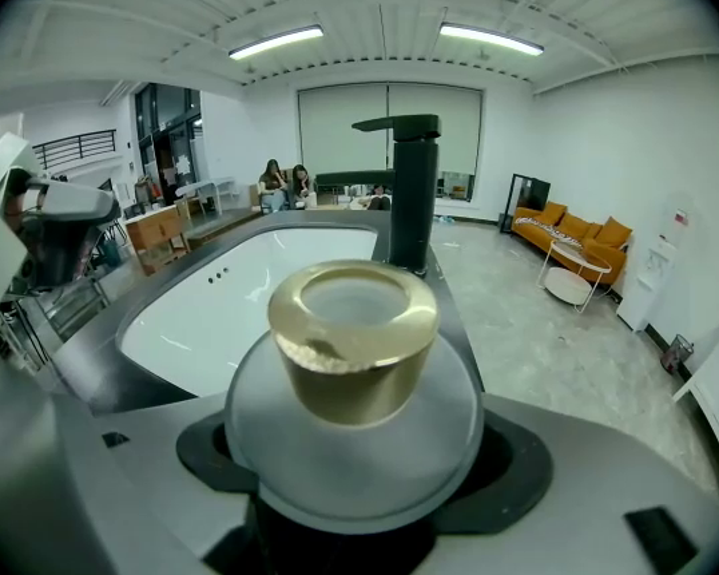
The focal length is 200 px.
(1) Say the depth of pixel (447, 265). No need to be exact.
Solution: About 2.2m.
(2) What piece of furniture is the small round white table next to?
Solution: It is next to the orange sofa.
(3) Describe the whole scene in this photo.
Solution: A wide, fisheye view shows a bright room with white walls and two long ceiling lights. In front are a shiny gold-coloured round object with a pale round part below it, a white sink set in a dark counter, and a black tap. Farther back, two people sit near a large window with pale coverings, and an orange sofa stands on the right.
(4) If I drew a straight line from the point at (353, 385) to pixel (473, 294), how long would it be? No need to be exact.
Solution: About 1.9m.
